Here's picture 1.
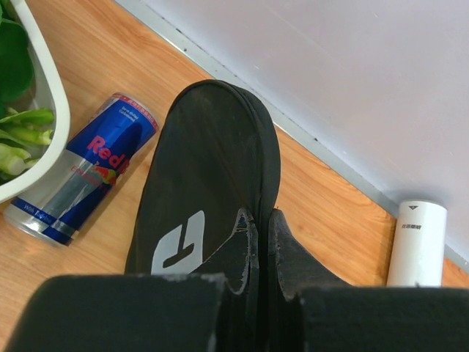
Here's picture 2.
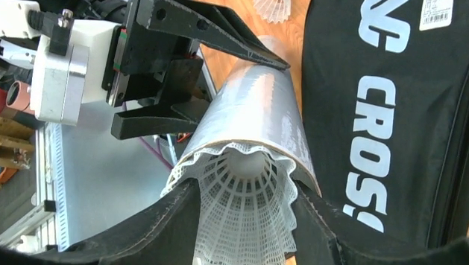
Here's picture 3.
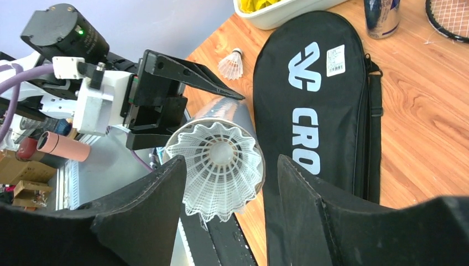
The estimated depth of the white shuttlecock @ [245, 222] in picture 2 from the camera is 6.2 inches.
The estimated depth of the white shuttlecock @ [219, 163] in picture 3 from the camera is 6.7 inches.
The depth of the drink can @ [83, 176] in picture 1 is 10.4 inches.
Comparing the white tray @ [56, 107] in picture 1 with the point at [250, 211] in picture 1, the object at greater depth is the white tray @ [56, 107] in picture 1.
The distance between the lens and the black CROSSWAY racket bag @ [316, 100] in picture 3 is 17.8 inches.
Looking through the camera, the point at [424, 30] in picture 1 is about 9.8 inches away.
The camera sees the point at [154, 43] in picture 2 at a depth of 9.5 inches.
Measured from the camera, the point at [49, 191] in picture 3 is 101.6 inches away.
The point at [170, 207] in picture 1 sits 9.0 inches from the camera.
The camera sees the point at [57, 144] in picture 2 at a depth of 33.5 inches.
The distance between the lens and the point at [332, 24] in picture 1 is 11.3 inches.
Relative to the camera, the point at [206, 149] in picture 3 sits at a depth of 6.5 inches.
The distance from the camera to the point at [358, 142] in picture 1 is 16.2 inches.
